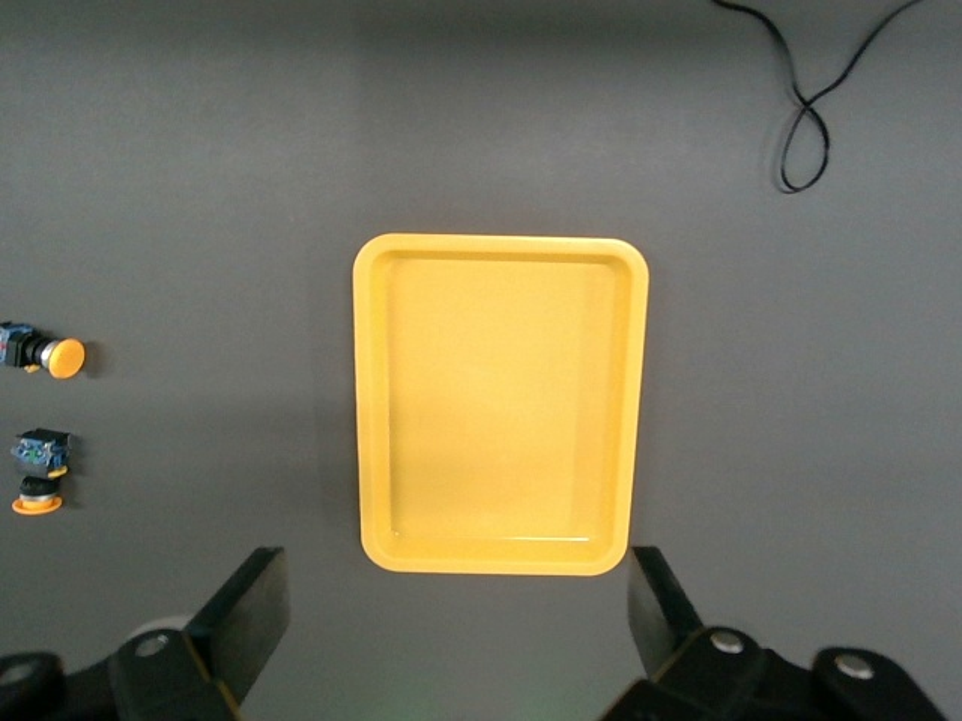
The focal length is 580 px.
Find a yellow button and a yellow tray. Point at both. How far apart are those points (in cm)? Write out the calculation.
Yellow button: at (68, 353), depth ~ 55.0 cm
Yellow tray: at (499, 346), depth ~ 55.9 cm
Gap across the image ~ 41.2 cm
Depth gap = 55.9 - 55.0 = 0.9 cm
Straight-line distance = sqrt(gap across the image**2 + depth gap**2) = sqrt(41.2**2 + 0.9**2) = 41.2 cm
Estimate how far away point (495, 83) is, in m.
0.51
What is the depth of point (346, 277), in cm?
54.9
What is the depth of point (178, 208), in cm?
53.9
